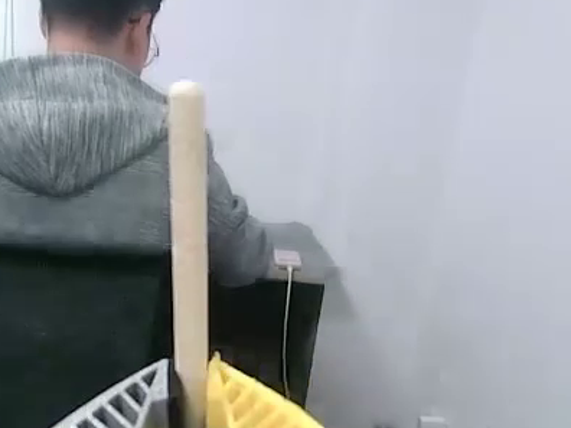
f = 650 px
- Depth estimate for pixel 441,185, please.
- 1.63 meters.
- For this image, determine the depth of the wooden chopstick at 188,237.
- 0.13 meters.
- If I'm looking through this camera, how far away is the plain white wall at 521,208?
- 1.31 meters.
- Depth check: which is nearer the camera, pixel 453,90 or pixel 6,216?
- Pixel 6,216.
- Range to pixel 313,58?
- 1.67 meters.
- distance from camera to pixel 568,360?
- 1.13 meters.
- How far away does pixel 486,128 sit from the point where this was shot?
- 1.47 meters.
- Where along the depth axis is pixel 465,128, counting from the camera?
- 1.56 meters.
